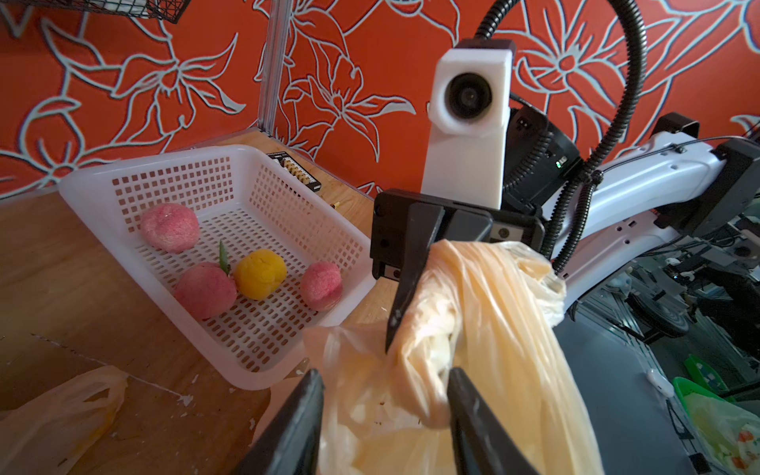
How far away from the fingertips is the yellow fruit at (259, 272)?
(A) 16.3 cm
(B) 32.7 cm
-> B
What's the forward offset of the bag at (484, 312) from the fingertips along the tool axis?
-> 1.3 cm
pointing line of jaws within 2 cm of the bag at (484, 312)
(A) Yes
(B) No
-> B
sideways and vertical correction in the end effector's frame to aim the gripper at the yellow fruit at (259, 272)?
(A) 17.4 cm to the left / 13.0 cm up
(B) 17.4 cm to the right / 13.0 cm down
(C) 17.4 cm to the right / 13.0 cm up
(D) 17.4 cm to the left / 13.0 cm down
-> D
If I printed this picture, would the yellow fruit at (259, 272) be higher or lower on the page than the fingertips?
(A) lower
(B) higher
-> B
